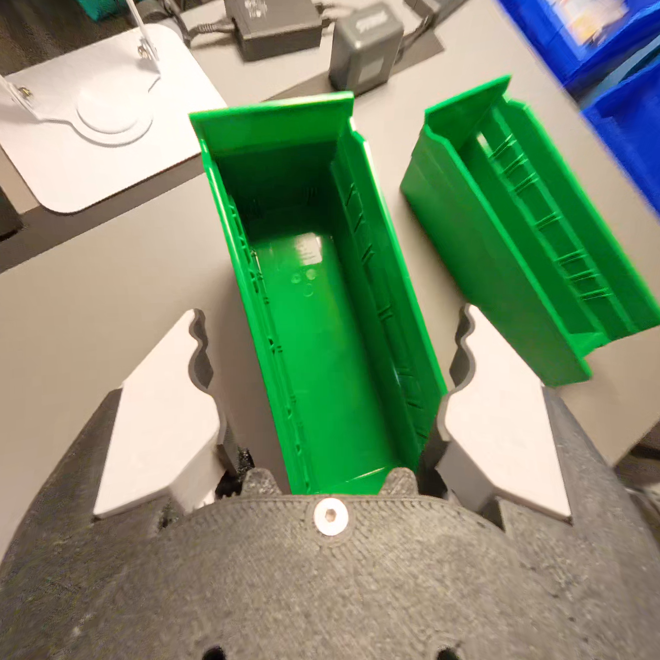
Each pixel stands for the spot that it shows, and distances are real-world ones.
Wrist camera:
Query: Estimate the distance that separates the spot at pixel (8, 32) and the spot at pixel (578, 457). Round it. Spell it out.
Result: eighty-seven inches
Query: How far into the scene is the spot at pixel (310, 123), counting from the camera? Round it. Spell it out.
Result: eight inches
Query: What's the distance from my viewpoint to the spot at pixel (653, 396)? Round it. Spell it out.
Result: fourteen inches
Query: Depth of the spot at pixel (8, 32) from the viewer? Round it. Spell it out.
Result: forty-six inches
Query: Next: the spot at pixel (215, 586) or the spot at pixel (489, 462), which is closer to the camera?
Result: the spot at pixel (215, 586)
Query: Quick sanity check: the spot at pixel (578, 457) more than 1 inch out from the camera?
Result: yes
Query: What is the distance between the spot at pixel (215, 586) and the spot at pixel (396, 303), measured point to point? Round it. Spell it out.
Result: seven inches
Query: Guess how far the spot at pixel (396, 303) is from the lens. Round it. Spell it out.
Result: eight inches
